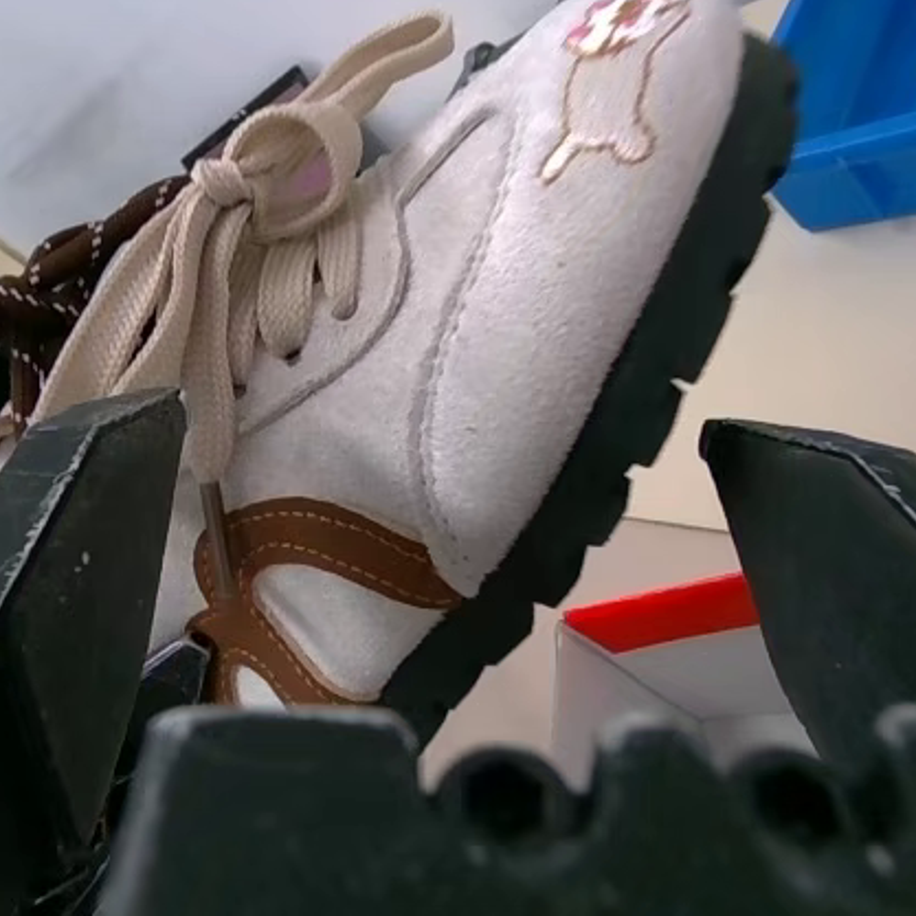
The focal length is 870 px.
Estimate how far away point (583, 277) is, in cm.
10.2
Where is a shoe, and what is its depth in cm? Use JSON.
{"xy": [427, 354], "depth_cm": 11.2}
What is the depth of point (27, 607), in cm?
6.0
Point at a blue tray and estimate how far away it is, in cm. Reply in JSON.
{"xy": [901, 137], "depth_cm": 33.3}
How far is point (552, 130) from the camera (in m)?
0.108
